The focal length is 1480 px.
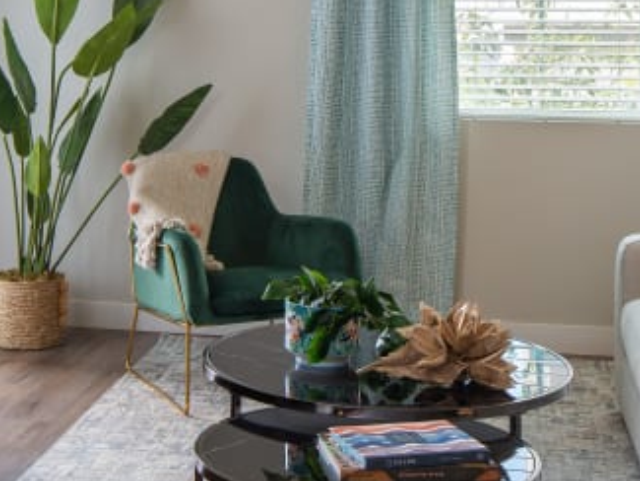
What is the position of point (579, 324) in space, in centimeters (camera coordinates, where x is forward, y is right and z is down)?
(559, 97, 31)

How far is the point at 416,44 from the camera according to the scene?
5446mm

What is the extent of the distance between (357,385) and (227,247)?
2.14 meters

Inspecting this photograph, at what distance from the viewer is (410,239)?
5.55 metres

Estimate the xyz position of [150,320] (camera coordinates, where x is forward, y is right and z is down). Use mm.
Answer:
(5884, -674, 317)

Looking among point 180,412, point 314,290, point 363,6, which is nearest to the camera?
point 314,290

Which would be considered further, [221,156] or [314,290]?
[221,156]

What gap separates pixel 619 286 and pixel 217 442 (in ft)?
6.92

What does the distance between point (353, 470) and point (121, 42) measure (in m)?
3.09

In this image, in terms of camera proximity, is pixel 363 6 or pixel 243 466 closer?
pixel 243 466

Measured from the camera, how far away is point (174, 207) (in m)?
5.10

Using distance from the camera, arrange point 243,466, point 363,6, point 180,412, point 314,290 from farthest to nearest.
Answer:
point 363,6
point 180,412
point 314,290
point 243,466

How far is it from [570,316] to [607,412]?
0.92 m

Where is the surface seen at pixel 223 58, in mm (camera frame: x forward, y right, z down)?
(5685, -372, -701)

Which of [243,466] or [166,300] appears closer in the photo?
[243,466]

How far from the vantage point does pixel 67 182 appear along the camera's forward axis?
5.69 m

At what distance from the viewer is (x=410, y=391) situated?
310 centimetres

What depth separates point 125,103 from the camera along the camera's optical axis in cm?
575

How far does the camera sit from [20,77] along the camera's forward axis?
5.44 metres

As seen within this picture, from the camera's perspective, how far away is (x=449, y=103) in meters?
5.48

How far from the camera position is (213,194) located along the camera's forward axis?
5228 mm

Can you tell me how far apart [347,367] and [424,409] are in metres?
0.35

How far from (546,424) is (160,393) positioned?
1255 mm
